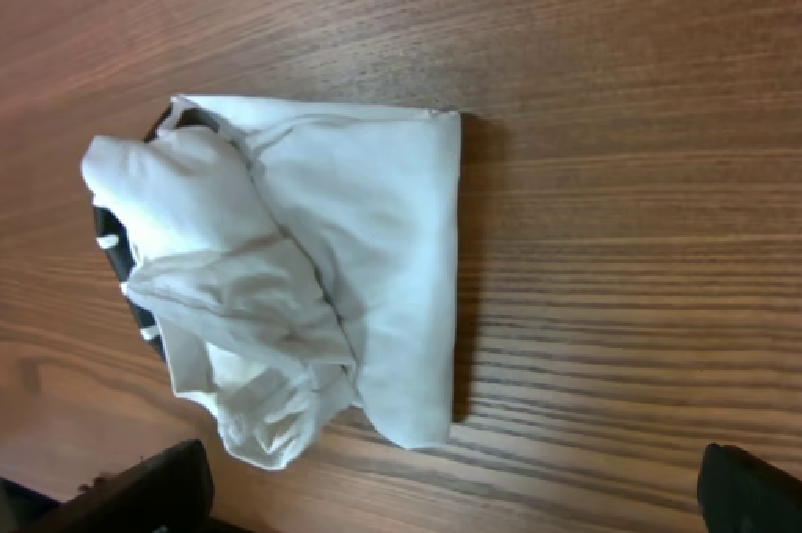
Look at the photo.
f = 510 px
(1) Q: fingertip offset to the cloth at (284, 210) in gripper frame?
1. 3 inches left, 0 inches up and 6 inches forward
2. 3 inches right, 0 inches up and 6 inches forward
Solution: 1
